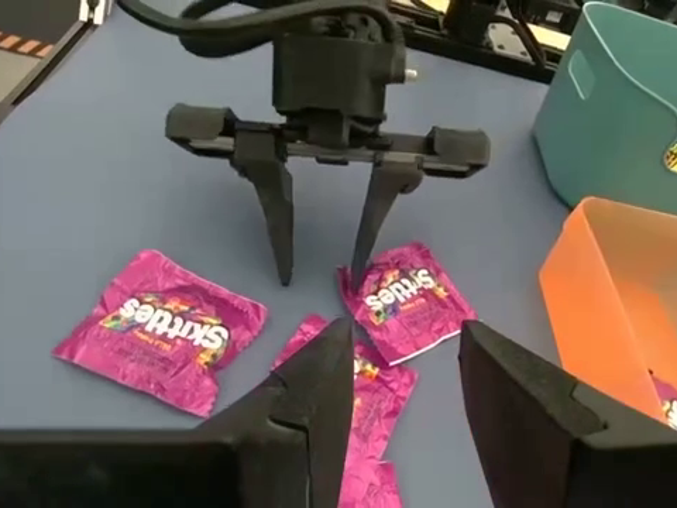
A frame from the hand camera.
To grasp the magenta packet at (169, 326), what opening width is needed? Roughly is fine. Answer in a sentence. Width-wise, the magenta packet at (169, 326) comes in at 0.07m.
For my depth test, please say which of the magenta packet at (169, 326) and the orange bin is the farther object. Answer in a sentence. For the magenta packet at (169, 326) versus the orange bin, the deeper object is the orange bin.
